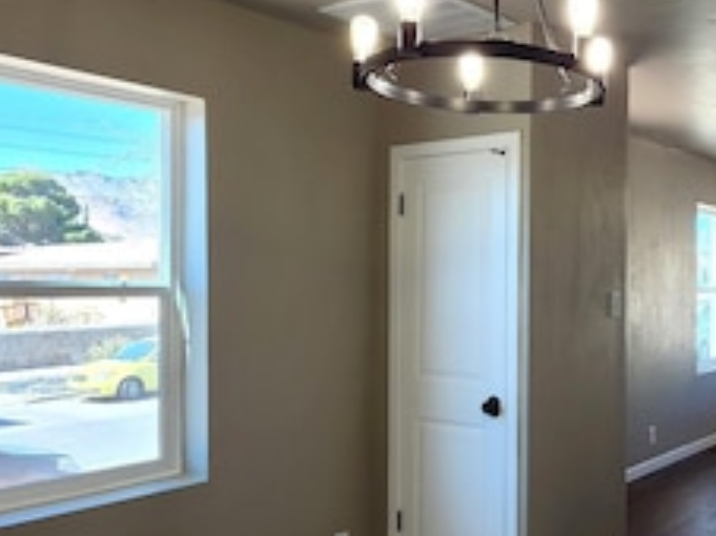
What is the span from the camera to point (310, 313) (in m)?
3.82

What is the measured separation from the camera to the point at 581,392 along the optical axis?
3.82 meters

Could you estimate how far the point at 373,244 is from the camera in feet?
13.4

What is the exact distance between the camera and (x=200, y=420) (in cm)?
351

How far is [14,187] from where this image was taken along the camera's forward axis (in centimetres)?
319

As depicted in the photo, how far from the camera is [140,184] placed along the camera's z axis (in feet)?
11.5

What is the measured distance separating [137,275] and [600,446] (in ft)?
7.24

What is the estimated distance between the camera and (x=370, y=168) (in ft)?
13.3

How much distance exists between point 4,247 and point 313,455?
1.48 m

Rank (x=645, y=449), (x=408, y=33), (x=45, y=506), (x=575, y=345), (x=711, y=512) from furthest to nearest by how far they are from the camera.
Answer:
(x=645, y=449) > (x=711, y=512) > (x=575, y=345) > (x=45, y=506) > (x=408, y=33)

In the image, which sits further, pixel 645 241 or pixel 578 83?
pixel 645 241

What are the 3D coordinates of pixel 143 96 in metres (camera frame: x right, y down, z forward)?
(-0.76, -0.65, 3.47)

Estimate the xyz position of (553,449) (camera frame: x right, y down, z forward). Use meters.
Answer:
(0.89, 0.81, 3.63)

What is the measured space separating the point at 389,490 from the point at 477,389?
2.38ft

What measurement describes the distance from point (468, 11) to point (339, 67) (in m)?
0.80

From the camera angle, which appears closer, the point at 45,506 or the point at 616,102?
the point at 45,506

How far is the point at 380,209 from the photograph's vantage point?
13.4 feet

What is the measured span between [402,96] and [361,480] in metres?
2.50

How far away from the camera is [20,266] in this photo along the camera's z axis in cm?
320

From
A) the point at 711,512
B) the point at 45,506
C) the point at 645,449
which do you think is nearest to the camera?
the point at 45,506

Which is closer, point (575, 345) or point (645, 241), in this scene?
point (575, 345)

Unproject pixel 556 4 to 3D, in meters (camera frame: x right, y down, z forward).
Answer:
(0.81, -1.06, 3.29)

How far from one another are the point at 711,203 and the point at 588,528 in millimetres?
4294
